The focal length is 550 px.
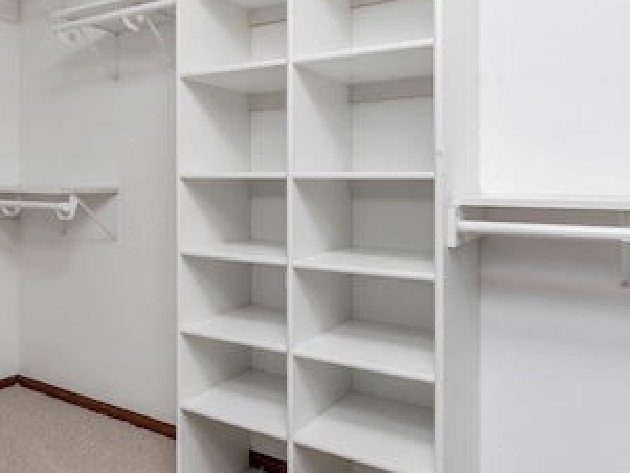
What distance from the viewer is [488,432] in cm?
180

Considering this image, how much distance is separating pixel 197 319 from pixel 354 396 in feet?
2.03

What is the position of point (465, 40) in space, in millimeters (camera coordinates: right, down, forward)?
(438, -574, 1538)

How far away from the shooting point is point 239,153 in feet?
6.80

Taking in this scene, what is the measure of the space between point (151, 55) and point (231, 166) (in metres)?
0.78

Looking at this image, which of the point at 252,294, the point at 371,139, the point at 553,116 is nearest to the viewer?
the point at 553,116

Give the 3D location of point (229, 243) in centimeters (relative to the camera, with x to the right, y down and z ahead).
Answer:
(-32, 2, 206)

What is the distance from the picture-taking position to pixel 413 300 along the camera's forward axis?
187 cm

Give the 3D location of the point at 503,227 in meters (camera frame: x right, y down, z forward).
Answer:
(0.48, -0.03, 1.40)

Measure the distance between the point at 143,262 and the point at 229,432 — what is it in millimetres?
863

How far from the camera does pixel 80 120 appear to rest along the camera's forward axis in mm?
2655

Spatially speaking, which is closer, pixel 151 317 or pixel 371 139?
pixel 371 139

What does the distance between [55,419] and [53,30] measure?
1.83m

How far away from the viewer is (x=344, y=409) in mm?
1890

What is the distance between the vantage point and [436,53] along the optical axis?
1372 millimetres

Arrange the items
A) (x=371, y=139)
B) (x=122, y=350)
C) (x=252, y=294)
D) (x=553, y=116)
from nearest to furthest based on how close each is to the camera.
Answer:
(x=553, y=116) → (x=371, y=139) → (x=252, y=294) → (x=122, y=350)

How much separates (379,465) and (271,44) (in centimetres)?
150

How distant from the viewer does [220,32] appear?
6.34ft

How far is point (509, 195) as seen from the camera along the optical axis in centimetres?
163

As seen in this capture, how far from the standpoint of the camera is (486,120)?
168 centimetres

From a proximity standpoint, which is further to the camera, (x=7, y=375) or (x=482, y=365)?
(x=7, y=375)

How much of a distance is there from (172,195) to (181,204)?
0.56m

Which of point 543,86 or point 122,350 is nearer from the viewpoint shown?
point 543,86
